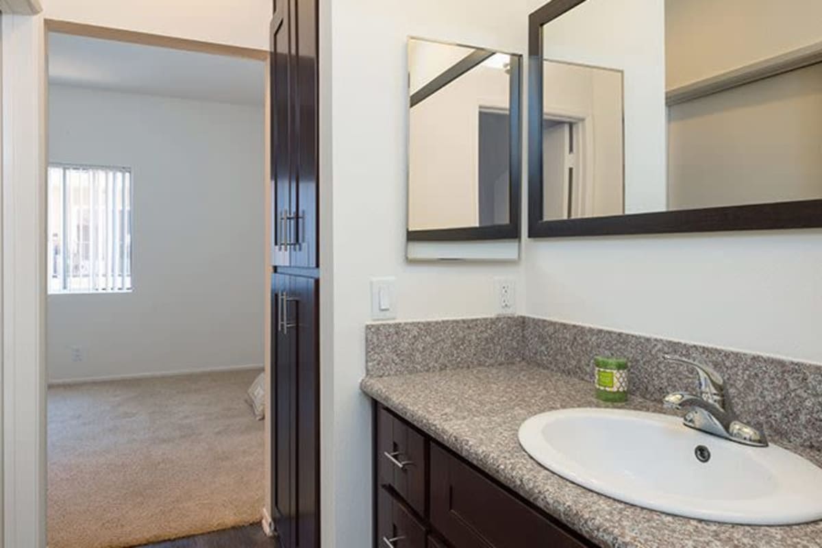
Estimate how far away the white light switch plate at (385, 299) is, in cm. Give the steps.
Endpoints: (383, 277), (383, 320)
Physical size ≈ 11.7 cm
Size in pixels = 320 − 277 = 43 px
Focal length ≈ 540 px
Distance = focal length × physical size / size in pixels = 540 × 11.7 / 43 = 146.9 cm
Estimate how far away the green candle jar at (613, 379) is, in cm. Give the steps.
Endpoints: (611, 357), (611, 402)
Physical size ≈ 10.3 cm
Size in pixels = 402 − 357 = 45 px
Distance = focal length × physical size / size in pixels = 540 × 10.3 / 45 = 123.6 cm
